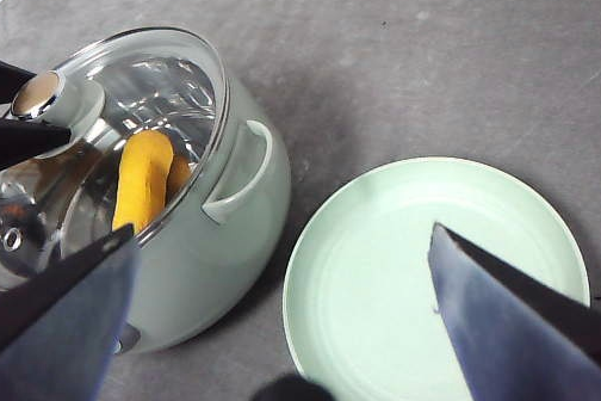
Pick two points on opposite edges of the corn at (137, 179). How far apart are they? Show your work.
Physical span: about 4.0 cm
Opposite edges: (118, 176), (166, 185)
Span in pixels = sqrt((166 - 118)^2 + (185 - 176)^2) = 49 px
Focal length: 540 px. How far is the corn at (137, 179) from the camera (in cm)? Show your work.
Depth = focal length * physical span / span in pixels = 540 * 4.0 / 49 = 44.1 cm
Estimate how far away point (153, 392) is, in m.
0.42
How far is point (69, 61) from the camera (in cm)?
46.1
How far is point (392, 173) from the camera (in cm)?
42.3
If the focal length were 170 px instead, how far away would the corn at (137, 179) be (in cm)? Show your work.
Depth = focal length * physical span / span in pixels = 170 * 4.0 / 49 = 13.9 cm
